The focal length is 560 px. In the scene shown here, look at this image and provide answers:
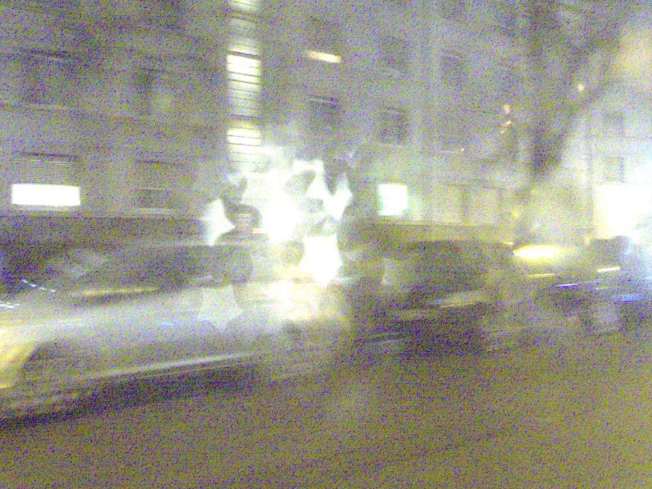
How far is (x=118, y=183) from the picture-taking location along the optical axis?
57.3 feet

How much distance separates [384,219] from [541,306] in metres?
16.0

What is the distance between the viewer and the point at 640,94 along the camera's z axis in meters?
40.5

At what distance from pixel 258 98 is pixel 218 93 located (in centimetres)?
179

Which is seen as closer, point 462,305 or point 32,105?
point 462,305

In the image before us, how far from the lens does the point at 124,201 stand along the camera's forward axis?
17638 mm

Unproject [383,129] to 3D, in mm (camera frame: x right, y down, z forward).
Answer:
(2487, -4877, 24824)

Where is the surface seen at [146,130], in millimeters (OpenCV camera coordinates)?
(-5954, -3626, 17963)

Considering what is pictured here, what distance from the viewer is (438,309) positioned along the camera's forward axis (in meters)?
7.59

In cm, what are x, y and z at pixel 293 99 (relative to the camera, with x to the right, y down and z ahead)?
(-127, -537, 2132)

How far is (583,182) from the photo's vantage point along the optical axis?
33.0 m

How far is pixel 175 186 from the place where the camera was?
1893cm

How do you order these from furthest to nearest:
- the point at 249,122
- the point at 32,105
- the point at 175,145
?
the point at 249,122, the point at 175,145, the point at 32,105

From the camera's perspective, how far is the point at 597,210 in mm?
39598

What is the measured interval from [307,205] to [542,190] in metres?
8.91

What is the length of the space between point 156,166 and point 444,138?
52.4 ft

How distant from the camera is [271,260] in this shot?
561cm

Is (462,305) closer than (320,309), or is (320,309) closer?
(320,309)

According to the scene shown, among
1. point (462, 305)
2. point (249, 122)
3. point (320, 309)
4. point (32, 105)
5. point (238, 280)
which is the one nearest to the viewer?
point (238, 280)

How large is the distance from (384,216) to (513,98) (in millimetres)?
10580

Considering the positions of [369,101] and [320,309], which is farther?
[369,101]

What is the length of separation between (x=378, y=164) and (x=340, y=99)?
3.13 metres

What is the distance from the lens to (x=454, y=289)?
7.76 metres
